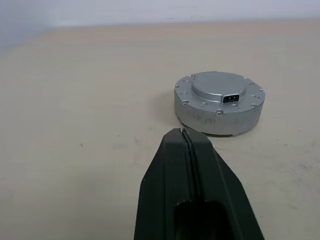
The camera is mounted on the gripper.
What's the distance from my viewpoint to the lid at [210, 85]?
0.205 m.
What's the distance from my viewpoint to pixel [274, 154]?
0.173 m.
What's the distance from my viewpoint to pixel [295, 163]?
0.164 m.
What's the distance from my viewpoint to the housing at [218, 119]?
0.185 m.
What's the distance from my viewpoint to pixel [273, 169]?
0.161 m.
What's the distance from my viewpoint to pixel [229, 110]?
0.183 m.
